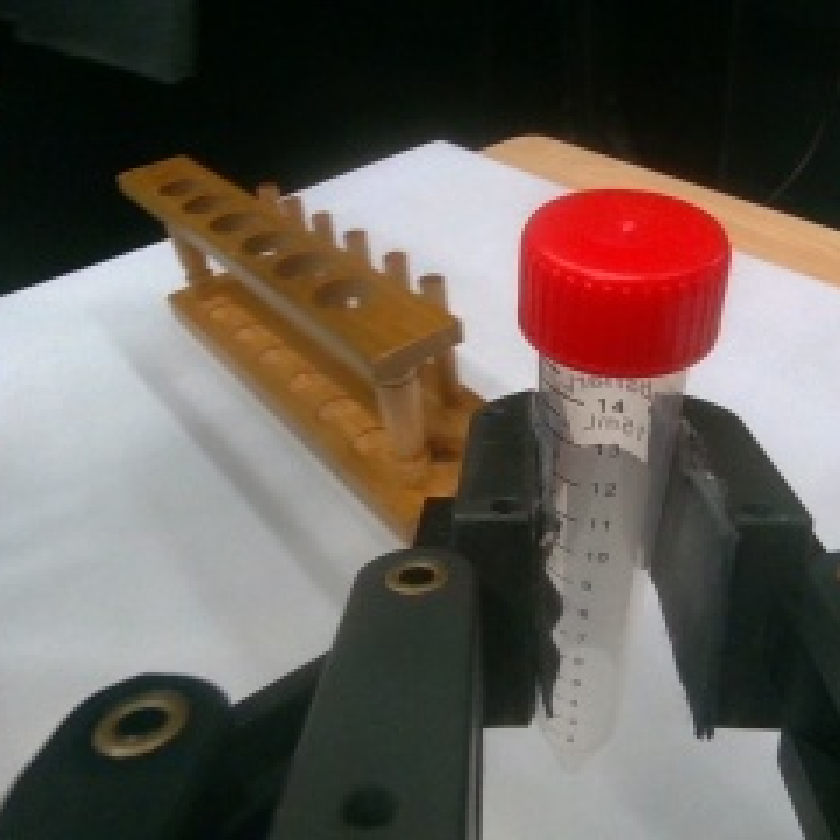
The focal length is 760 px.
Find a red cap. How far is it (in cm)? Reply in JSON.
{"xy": [621, 278], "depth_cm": 5.6}
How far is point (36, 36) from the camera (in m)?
0.176
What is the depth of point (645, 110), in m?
1.548
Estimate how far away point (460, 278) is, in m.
0.444
